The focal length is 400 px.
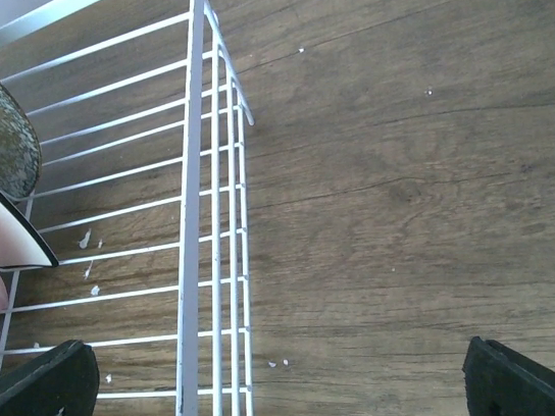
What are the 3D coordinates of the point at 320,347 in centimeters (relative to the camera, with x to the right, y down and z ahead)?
(2.5, 7.9, 22.4)

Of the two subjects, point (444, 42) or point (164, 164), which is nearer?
point (444, 42)

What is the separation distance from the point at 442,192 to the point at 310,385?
0.13 meters

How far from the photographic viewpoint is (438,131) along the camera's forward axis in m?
0.25

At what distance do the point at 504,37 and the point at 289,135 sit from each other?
149 mm

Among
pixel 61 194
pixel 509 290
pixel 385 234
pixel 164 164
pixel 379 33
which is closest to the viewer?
pixel 509 290

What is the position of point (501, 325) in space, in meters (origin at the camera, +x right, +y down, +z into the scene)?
(0.112, 0.059, 0.197)

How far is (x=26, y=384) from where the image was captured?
2.70 inches

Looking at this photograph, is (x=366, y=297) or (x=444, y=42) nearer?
(x=366, y=297)

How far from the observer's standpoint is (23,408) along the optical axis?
0.222 ft

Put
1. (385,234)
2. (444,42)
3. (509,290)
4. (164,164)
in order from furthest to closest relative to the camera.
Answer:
(164,164), (444,42), (385,234), (509,290)

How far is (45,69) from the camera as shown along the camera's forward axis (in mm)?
424

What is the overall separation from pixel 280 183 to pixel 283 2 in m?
0.17

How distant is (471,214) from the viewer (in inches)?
8.73

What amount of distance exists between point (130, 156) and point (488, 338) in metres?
0.29

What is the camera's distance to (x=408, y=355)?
20.7 centimetres

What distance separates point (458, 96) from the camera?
24.9cm

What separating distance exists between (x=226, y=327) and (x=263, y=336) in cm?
2.5

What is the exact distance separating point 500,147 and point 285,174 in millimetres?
131

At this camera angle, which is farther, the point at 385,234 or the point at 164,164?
the point at 164,164

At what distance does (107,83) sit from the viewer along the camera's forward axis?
378 mm

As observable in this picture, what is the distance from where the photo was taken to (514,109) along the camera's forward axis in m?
0.23

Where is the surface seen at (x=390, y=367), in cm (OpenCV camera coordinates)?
(6.0, 8.5, 20.8)
